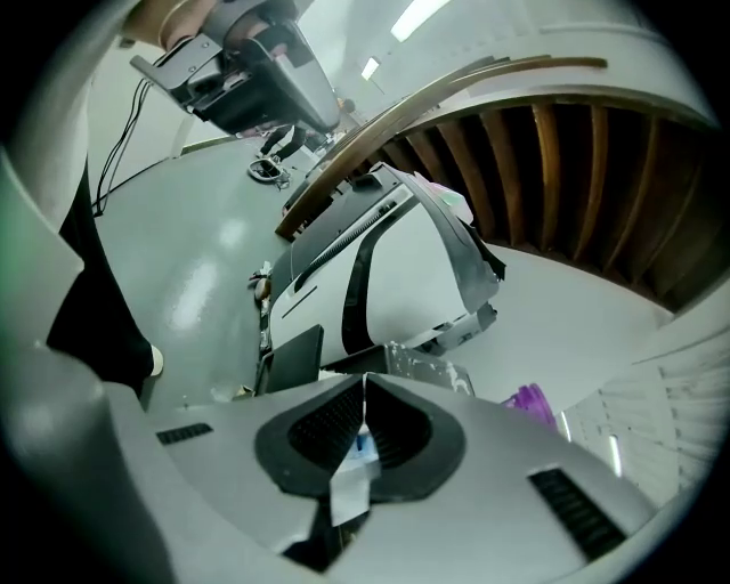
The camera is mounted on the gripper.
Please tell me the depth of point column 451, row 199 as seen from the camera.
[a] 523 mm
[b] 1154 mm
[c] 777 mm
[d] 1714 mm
a
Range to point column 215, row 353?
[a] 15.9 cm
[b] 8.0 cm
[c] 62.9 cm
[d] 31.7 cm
c
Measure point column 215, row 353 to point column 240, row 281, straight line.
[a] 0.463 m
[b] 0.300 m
a
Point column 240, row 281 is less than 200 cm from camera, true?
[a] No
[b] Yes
b
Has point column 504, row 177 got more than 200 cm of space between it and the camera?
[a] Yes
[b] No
b
